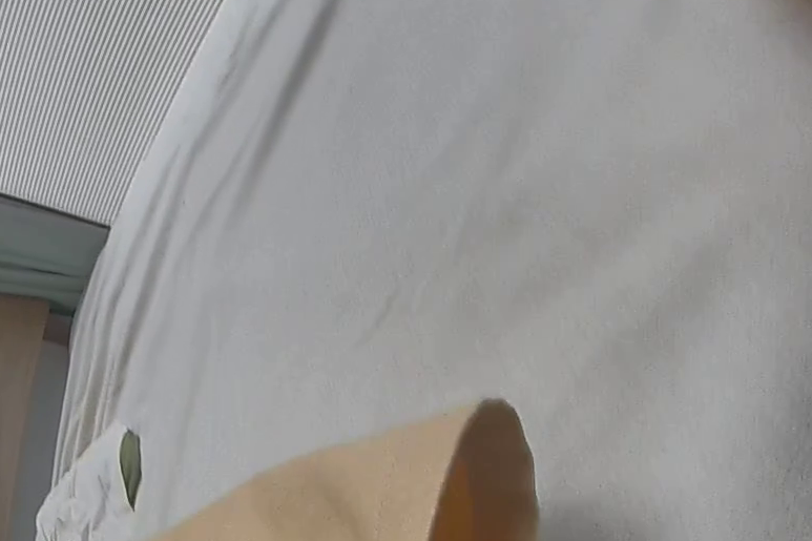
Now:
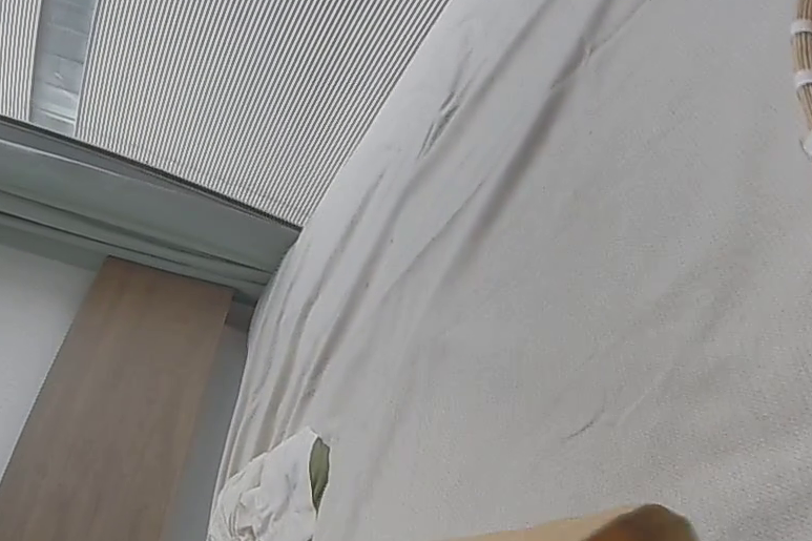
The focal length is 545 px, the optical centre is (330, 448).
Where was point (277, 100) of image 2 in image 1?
[75, 93]
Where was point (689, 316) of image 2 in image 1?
[478, 157]
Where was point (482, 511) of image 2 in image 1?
[282, 455]
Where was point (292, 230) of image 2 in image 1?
[103, 230]
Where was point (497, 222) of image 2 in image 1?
[276, 146]
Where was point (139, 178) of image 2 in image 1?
out of view
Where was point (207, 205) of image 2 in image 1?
[11, 213]
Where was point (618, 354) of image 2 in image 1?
[404, 228]
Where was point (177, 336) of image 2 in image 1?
out of view
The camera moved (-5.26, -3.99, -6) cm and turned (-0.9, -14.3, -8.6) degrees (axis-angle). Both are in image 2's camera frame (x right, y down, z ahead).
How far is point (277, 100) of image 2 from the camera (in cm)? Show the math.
Same point in image 1: (75, 93)
Lens distortion: too large to triangulate
Depth by eye ≈ 116.9 cm
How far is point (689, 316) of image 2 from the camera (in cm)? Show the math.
Same point in image 1: (478, 157)
Lens distortion: too large to triangulate
Depth by eye ≈ 23.1 cm
